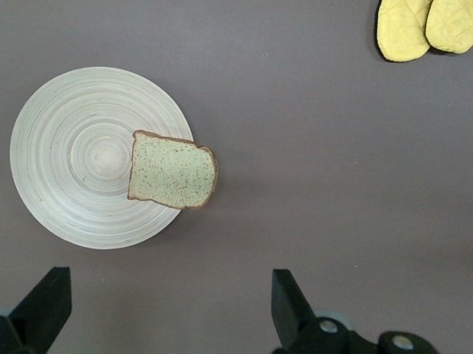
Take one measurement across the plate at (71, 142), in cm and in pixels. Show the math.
Actual span ~ 30.0 cm
Edges: (82, 245), (114, 69)
Apparent span = sqrt((114 - 82)**2 + (245 - 69)**2) = 179 px
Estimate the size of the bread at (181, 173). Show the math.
Actual span ~ 14.1 cm
Edges: (132, 163), (215, 181)
Apparent span = sqrt((215 - 132)**2 + (181 - 163)**2) = 85 px
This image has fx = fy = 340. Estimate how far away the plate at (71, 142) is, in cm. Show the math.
Distance = focal length * actual span / apparent span = 340 * 30.0 / 179 = 57.0 cm
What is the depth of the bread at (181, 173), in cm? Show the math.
Distance = focal length * actual span / apparent span = 340 * 14.1 / 85 = 56.4 cm
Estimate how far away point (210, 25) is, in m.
0.56
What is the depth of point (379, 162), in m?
0.59
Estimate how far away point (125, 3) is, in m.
0.55
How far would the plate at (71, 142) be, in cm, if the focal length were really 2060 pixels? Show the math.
Distance = focal length * actual span / apparent span = 2060 * 30.0 / 179 = 345.3 cm
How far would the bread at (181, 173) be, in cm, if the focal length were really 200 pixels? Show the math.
Distance = focal length * actual span / apparent span = 200 * 14.1 / 85 = 33.2 cm
